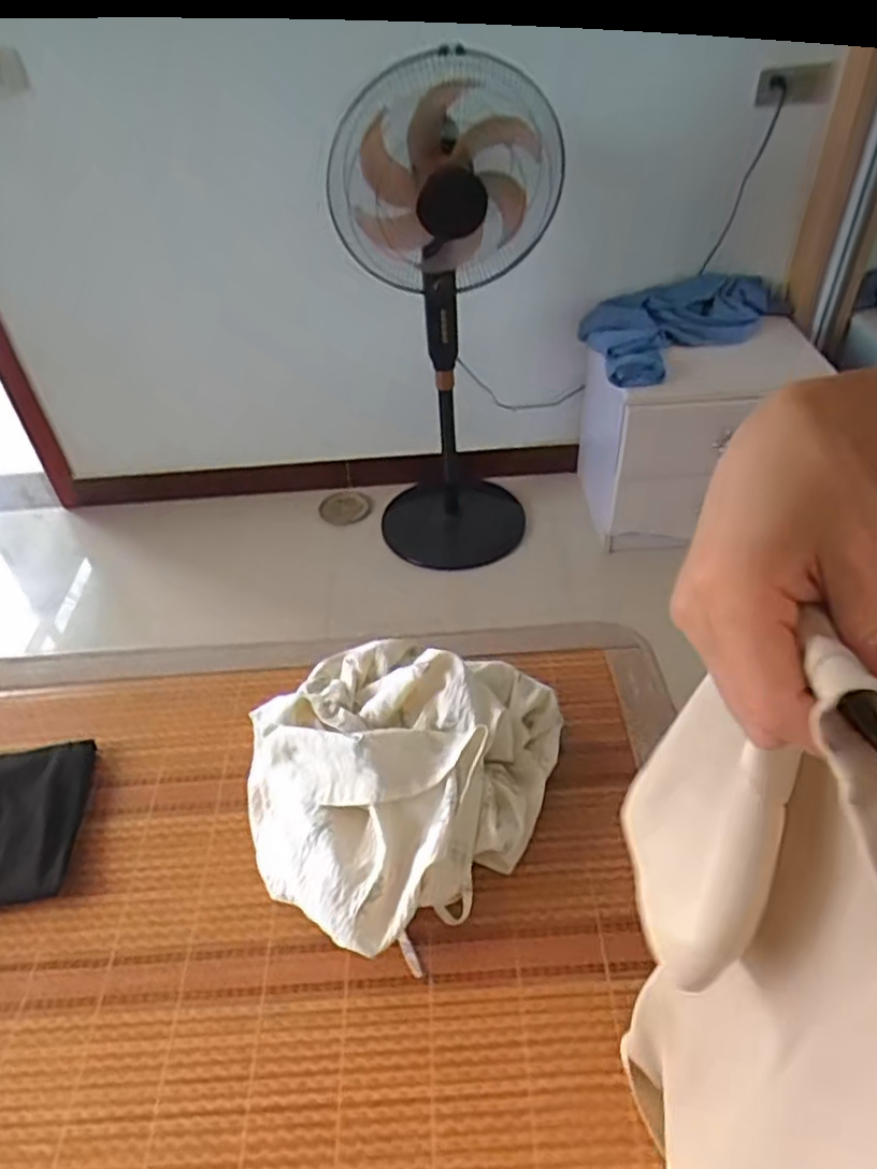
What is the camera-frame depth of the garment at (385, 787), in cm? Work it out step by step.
Opposite edges: (412, 640), (414, 976)
True size across the view ≈ 36.8 cm
Apparent size = sqrt((414 - 412)^2 + (976 - 640)^2) = 336 px
Focal length ≈ 740 px
Depth = focal length * true size / apparent size = 740 * 36.8 / 336 = 81.0 cm
